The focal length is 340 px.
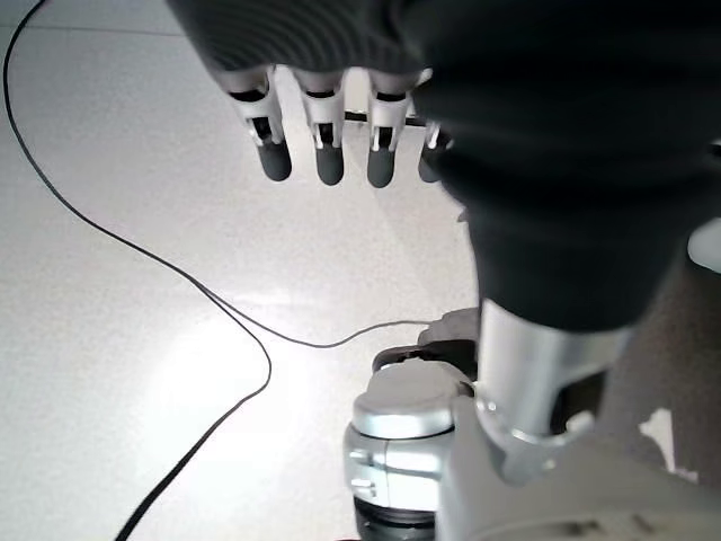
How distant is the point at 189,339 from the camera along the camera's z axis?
22.71 inches

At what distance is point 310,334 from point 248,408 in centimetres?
15.0

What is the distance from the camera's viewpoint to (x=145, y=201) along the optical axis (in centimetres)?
63.0

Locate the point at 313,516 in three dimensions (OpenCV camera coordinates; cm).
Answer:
(-6.0, 31.5, 50.8)

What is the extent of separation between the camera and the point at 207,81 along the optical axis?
69.6 cm

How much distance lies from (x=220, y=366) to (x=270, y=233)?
0.242 meters

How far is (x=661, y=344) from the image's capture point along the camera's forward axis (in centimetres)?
56.9

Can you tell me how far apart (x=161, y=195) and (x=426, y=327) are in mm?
527

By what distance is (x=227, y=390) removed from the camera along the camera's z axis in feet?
1.835

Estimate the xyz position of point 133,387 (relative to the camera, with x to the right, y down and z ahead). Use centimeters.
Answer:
(-35.7, 14.2, 56.4)

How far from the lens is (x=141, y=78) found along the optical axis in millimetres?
695

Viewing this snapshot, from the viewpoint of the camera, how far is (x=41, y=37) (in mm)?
708

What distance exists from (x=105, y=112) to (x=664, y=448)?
1120mm

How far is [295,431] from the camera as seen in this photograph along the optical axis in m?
0.542

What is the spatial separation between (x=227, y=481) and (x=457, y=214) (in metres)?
0.581

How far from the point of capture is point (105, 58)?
70.3 cm

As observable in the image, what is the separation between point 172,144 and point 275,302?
0.366 meters

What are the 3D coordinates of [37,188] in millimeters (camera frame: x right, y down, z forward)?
(-573, -199, 635)
